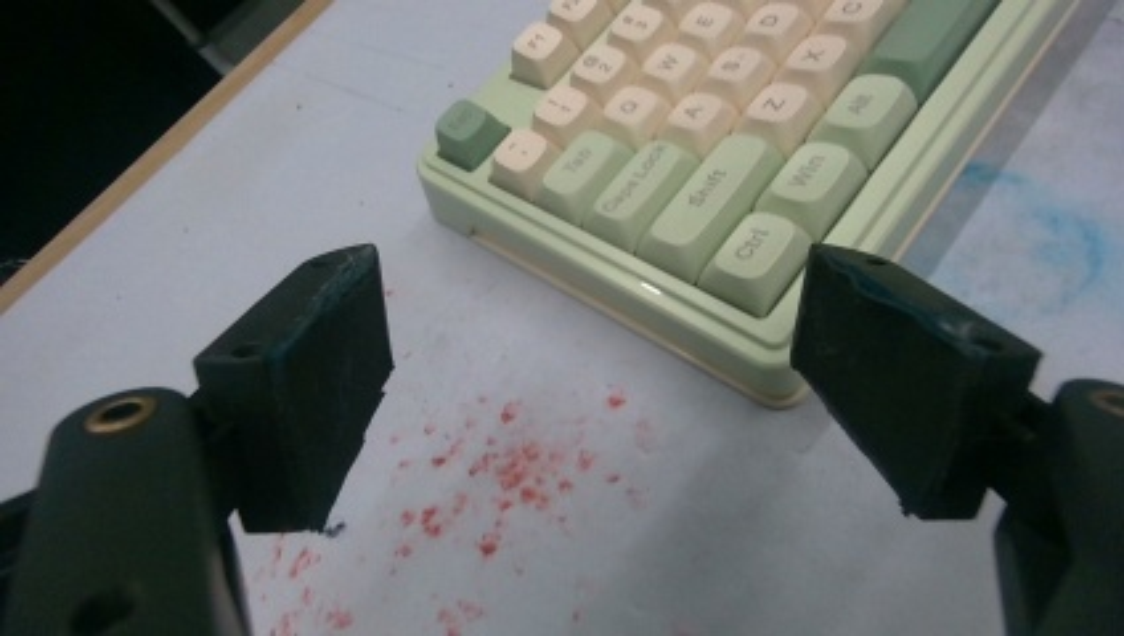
What's the actual width across the Ctrl key at pixel 754,266? (in centimetres)
Answer: 1.7 cm
Could you work out the distance between the green space bar at pixel 926,38 and the Ctrl key at pixel 754,266? (in centimetres)
Answer: 7.7 cm
Find which of the Ctrl key at pixel 754,266 and the keyboard at pixel 687,139 lies farther from the camera.
Answer: the keyboard
Depth estimate for the green space bar at pixel 926,38, please. (in centimetres)
Answer: 14.2 cm
